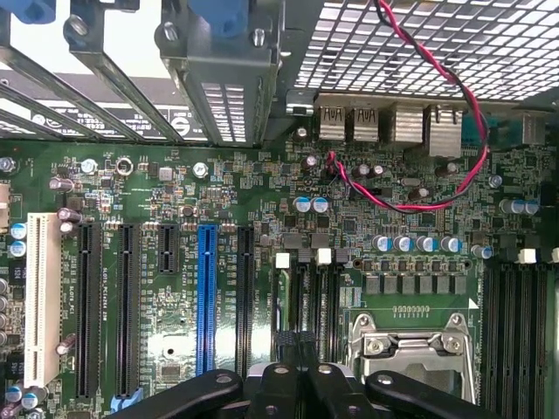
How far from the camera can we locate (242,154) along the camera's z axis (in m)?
0.190

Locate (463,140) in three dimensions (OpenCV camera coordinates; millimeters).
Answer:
(106, -42, 197)

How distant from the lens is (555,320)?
205mm

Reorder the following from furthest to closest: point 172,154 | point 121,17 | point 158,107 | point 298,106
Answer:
point 172,154, point 298,106, point 158,107, point 121,17

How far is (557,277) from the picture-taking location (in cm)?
20.5

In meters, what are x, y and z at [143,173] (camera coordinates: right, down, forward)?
(-0.073, -0.022, 0.185)

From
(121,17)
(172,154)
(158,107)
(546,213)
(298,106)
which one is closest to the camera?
(121,17)

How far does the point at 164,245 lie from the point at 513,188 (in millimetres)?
204

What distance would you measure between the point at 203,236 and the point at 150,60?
10.9cm

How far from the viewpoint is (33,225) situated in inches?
6.56

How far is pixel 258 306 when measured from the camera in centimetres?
19.1

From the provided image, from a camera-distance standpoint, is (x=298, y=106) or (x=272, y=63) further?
(x=298, y=106)

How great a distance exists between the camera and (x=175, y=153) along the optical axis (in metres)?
0.187

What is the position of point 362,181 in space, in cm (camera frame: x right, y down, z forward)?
(4.7, -1.8, 19.4)

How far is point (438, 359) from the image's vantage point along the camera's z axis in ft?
0.633

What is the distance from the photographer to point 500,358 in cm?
20.1

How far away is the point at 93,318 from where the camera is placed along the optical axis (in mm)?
181

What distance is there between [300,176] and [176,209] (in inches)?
2.77

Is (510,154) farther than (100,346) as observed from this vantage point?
Yes

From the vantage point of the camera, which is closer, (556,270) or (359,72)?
(359,72)

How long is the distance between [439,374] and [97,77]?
220mm

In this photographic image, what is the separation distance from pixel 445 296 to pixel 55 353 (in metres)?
0.216

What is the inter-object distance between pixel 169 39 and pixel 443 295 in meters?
0.193
